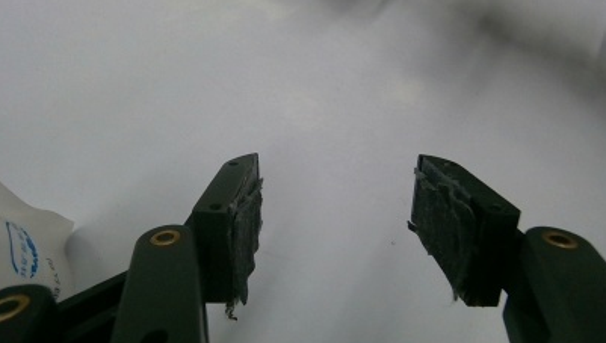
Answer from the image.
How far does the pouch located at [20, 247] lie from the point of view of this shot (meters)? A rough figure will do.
0.09 m
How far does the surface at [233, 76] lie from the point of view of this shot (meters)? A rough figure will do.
0.20 m
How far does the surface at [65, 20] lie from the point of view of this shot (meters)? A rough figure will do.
0.19 m
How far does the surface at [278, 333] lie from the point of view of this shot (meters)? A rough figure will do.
0.14 m
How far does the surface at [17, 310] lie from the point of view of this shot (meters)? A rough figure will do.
0.05 m
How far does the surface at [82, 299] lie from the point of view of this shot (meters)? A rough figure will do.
0.06 m
